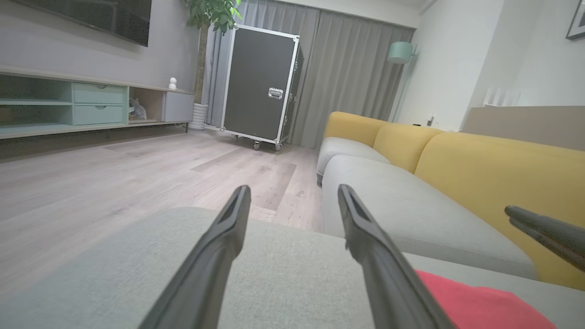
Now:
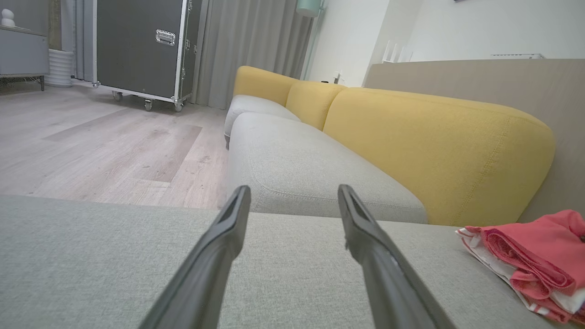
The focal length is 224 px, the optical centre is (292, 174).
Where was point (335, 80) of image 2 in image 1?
[428, 123]
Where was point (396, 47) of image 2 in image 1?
[500, 90]
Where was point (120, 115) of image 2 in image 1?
[237, 153]
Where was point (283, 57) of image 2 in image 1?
[372, 101]
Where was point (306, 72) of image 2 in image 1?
[396, 114]
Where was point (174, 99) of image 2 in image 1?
[276, 141]
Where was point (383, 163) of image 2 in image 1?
[485, 213]
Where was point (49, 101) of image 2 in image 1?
[191, 141]
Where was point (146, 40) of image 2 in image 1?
[261, 96]
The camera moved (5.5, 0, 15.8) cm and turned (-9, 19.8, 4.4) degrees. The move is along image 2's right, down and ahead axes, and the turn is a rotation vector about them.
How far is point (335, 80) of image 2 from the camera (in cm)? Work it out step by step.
Same point in image 1: (428, 123)
Lens distortion: small
With the camera's turn undone = (428, 123) rotated by (9, -19.8, -4.4) degrees = (336, 87)
Parallax in y = 87 - 80 = 7 px, too small to triangulate
Depth ≈ 223.9 cm
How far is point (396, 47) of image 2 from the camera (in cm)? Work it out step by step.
Same point in image 1: (500, 90)
Lens distortion: too large to triangulate
Depth ≈ 165.9 cm
